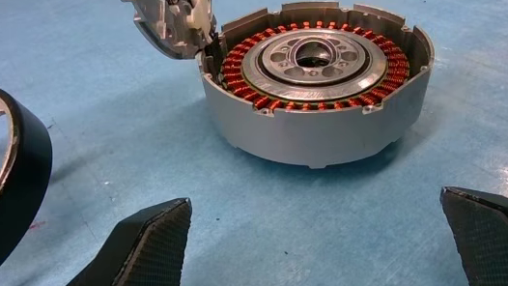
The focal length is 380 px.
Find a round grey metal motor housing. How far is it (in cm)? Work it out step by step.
Position in the image: (315, 137)
Edge pixels: (204, 85), (427, 85)
Span in pixels = 427 - 204 = 223 px
Real span: about 8.3 cm
Depth = focal length * real span / span in pixels = 380 * 8.3 / 223 = 14.1 cm
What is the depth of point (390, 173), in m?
0.151
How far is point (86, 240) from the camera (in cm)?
13.2
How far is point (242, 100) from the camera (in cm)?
13.0
